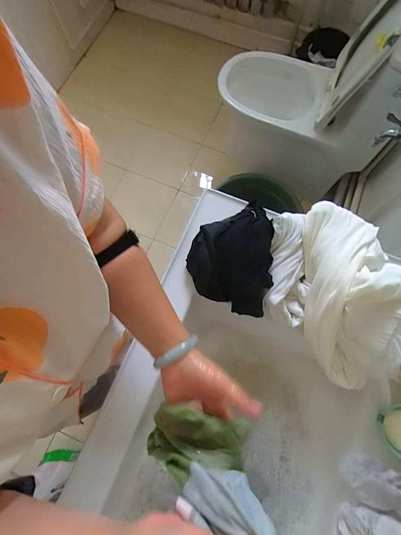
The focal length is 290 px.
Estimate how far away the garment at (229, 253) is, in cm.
47.6
